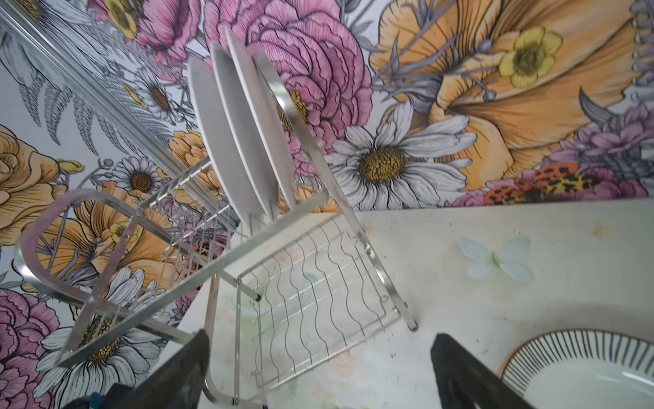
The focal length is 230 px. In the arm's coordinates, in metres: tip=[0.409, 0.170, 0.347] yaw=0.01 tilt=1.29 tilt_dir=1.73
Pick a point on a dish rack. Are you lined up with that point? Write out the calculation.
Dish rack: at (318, 297)
Going straight down, the gripper lands: below the image
Offset right in the image ≈ -0.171 m
Offset up in the image ≈ 0.213 m
Image right, in the arm's axes = (cos(yaw), sin(yaw)) = (cos(0.01), sin(0.01)) = (1.000, 0.010)
Image up, in the arm's axes = (-sin(yaw), cos(yaw)) = (-0.010, 1.000)
Move = offset right × image right + offset up × image up = -0.171 × (1.000, 0.010) + 0.213 × (-0.010, 1.000) = (-0.173, 0.211) m
Target = tip + move = (0.409, 0.170) + (-0.173, 0.211) = (0.236, 0.381) m
Distance to move = √((-0.173)² + 0.211²) = 0.273 m
Lined up (within 0.02 m)? 0.273 ≥ 0.02, so no
